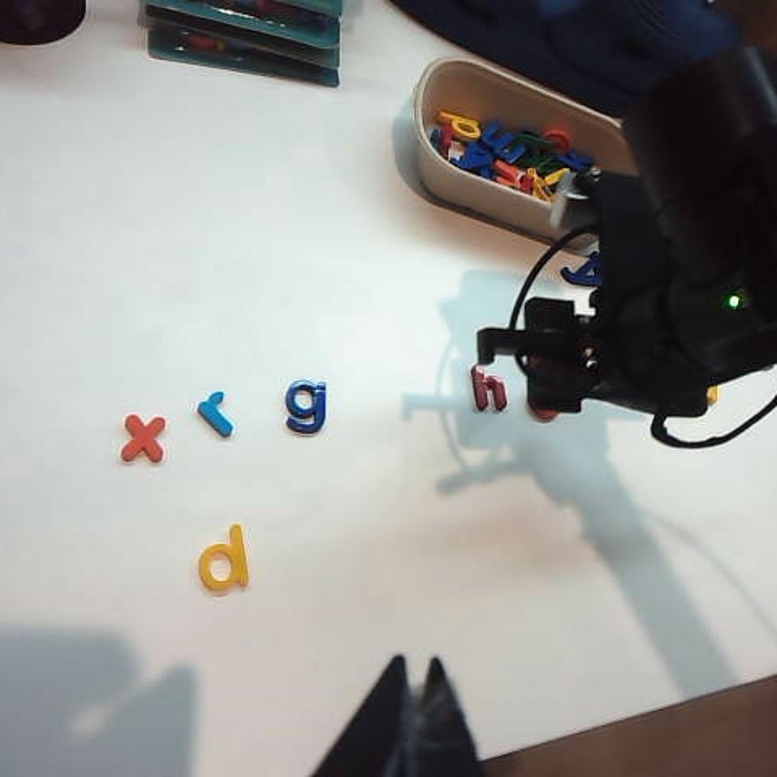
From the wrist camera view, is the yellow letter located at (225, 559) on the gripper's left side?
yes

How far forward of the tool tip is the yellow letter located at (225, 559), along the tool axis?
227 millimeters

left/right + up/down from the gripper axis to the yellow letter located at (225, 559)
129 millimeters left, 184 millimeters down

